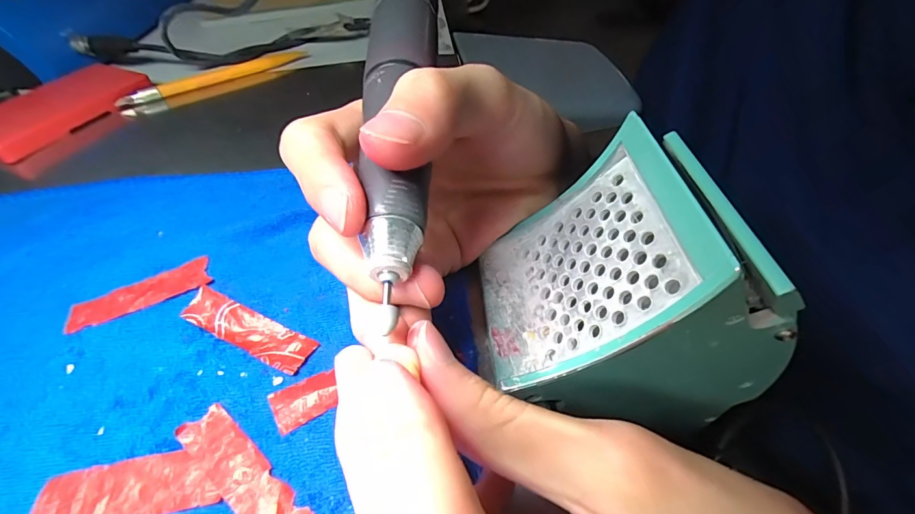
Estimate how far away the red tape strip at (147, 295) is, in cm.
18.6
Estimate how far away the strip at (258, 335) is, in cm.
17.3
